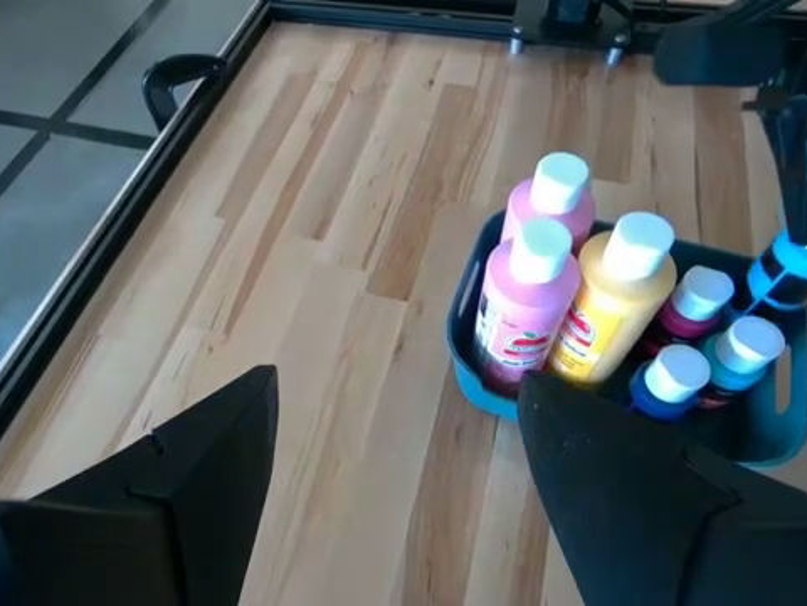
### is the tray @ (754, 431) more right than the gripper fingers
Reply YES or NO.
YES.

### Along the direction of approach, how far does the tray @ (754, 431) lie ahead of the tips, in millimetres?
Approximately 191 millimetres.

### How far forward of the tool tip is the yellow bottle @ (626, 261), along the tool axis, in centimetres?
16.1 centimetres or so.

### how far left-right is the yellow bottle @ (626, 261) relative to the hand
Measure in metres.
Maybe 0.124 metres to the right.

